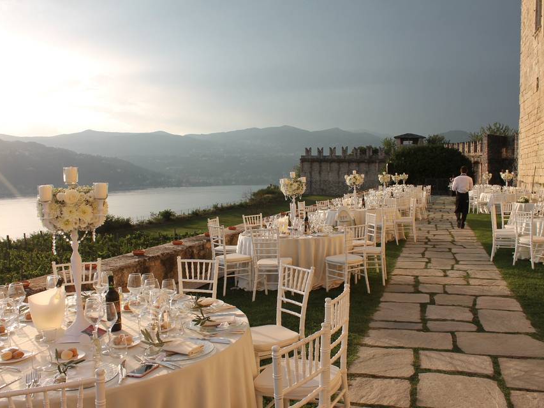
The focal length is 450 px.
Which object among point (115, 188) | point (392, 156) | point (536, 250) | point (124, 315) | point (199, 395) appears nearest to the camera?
point (199, 395)

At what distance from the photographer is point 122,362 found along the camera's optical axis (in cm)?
205

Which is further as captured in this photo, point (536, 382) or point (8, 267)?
point (8, 267)

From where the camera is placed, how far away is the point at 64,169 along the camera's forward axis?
2.57 metres

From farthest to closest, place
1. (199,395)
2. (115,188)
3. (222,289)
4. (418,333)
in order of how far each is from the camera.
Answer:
(115,188) > (222,289) > (418,333) > (199,395)

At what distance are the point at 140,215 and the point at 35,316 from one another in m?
17.8

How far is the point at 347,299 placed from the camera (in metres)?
2.65

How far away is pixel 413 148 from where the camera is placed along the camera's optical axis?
35280mm

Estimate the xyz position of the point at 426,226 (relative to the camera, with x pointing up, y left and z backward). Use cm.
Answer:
(-62, -426, -1257)

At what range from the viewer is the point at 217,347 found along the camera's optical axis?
225 cm

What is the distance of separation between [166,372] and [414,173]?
113 feet

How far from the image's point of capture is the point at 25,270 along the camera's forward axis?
6.71 m

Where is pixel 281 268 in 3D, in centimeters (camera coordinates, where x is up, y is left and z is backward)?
(-51, -8, -361)

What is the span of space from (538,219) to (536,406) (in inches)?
218

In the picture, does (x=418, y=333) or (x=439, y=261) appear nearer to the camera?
(x=418, y=333)

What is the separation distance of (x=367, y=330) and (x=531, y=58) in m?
14.4

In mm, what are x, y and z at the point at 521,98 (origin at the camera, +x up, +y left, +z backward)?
(3892, -9212, -16926)

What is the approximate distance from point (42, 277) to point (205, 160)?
7467 cm

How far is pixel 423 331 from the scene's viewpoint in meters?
4.40

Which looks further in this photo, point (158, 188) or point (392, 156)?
point (158, 188)

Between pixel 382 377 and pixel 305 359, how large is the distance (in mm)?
1413

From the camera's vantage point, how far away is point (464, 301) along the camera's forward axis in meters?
5.43

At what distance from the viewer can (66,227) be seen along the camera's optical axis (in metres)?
2.46
